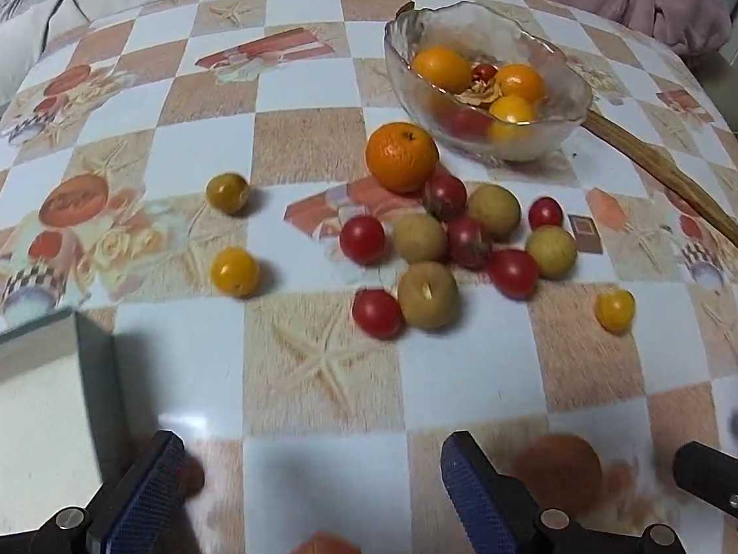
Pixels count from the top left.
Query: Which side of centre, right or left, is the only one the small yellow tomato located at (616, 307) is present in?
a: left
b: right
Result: b
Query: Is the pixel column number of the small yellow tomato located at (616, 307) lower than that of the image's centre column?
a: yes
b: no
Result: b
